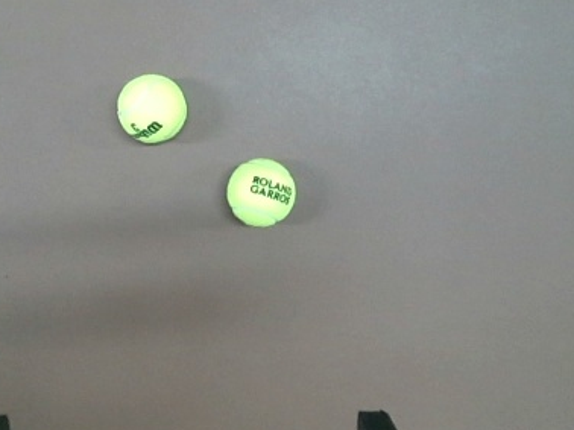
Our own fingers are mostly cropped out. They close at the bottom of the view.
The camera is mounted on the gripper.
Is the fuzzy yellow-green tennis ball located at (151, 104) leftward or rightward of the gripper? left
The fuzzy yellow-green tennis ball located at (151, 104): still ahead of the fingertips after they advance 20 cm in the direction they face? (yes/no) yes
